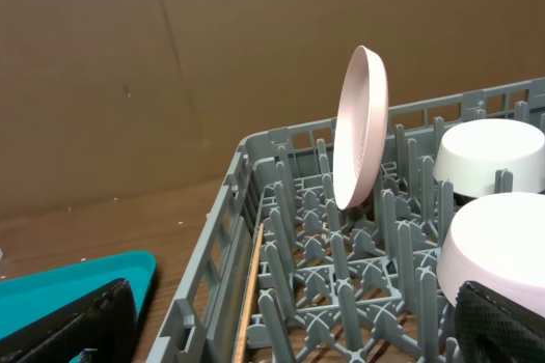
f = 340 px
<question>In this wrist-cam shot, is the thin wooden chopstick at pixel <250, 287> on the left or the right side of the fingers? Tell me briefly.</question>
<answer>Hmm, left.</answer>
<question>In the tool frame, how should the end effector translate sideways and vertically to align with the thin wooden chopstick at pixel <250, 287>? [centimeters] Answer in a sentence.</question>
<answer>It's 4.4 centimeters to the left and 16.8 centimeters down.</answer>
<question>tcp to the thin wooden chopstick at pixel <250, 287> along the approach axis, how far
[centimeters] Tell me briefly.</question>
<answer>The thin wooden chopstick at pixel <250, 287>: 18.4 centimeters.</answer>
